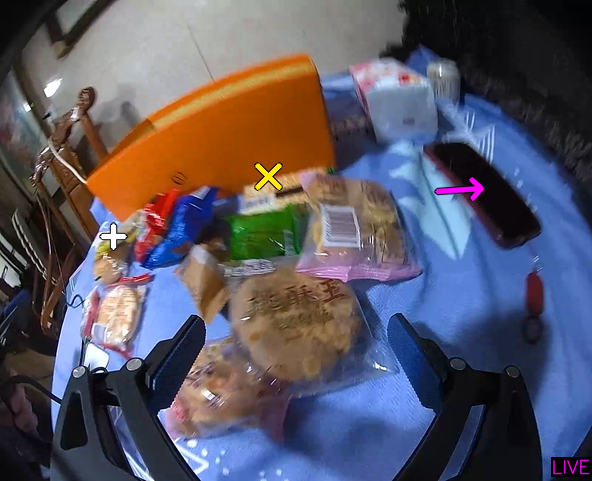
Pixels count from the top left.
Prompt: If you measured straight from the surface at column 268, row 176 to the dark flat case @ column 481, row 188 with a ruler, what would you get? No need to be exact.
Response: 228 mm.

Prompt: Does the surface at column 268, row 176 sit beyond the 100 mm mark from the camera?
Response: Yep.

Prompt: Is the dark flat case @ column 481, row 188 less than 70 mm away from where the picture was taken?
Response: Nope.

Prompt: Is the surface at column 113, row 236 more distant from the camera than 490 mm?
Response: Nope.

